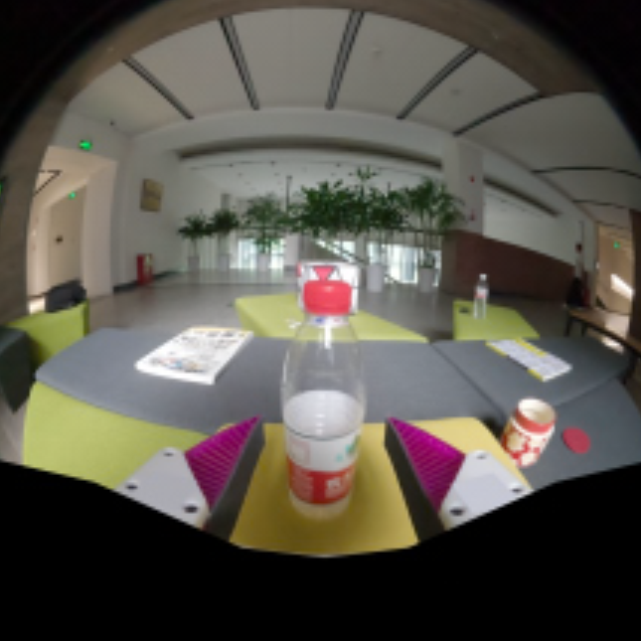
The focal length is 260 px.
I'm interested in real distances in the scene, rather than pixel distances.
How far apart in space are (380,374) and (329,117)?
4.579m

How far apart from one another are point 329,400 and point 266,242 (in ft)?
20.545

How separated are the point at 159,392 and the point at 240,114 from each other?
183.19 inches

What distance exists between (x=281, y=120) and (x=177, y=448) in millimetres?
4970

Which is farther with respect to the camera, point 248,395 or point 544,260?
point 544,260

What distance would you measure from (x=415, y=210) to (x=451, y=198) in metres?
0.660

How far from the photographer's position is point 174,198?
508.9 cm

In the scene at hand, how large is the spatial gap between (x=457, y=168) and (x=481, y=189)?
2.003 feet

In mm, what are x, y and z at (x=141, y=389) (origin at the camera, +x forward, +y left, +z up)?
(464, 400, -152)

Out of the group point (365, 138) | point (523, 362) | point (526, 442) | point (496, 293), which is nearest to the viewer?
point (526, 442)

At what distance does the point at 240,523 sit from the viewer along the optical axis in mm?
190

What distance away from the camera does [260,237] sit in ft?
19.421

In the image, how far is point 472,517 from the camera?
6.1 centimetres

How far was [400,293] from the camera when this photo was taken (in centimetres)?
412.4

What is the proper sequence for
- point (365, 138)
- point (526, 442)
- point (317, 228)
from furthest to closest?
1. point (365, 138)
2. point (317, 228)
3. point (526, 442)

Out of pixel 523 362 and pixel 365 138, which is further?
pixel 365 138

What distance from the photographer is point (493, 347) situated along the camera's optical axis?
2.549ft

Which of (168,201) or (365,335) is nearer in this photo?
(365,335)

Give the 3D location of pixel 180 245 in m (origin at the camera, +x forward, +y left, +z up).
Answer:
(6.000, 3.721, 1.973)

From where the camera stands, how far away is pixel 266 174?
22.326ft

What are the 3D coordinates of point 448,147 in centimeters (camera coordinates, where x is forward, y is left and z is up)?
(364.0, -239.9, 327.3)

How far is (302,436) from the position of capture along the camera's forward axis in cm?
17.5

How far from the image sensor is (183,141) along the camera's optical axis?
381.1 cm
